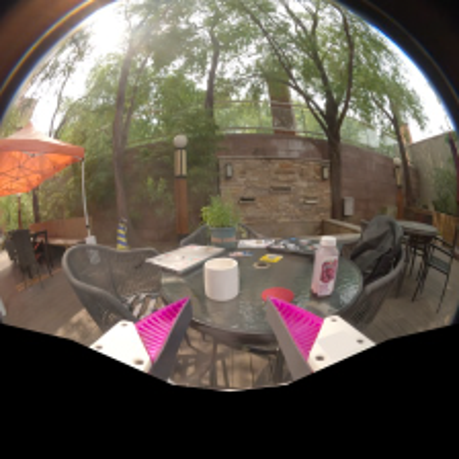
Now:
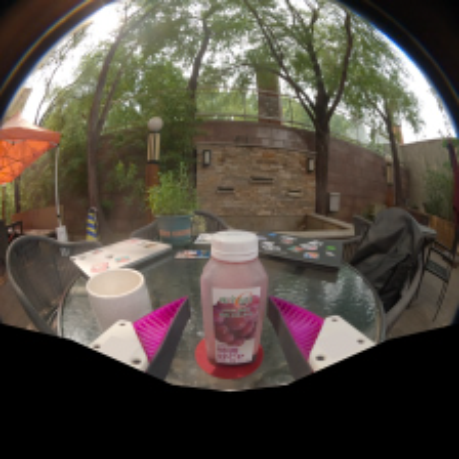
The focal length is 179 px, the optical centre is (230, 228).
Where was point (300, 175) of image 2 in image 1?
[315, 183]
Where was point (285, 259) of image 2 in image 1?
[304, 254]
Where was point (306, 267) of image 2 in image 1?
hidden
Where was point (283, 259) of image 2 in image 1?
[302, 254]
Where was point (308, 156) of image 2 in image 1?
[322, 165]
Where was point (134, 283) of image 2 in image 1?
[228, 265]
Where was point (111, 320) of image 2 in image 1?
[222, 283]
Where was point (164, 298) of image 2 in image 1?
hidden
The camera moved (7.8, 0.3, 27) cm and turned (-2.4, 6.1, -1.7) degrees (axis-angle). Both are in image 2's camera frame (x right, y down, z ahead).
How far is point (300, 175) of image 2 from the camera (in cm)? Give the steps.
Same point in image 1: (315, 183)
Lens distortion: too large to triangulate
Estimated depth ≈ 325.8 cm
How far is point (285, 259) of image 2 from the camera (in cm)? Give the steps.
Same point in image 1: (304, 254)
Lens distortion: too large to triangulate
Estimated depth ≈ 48.9 cm
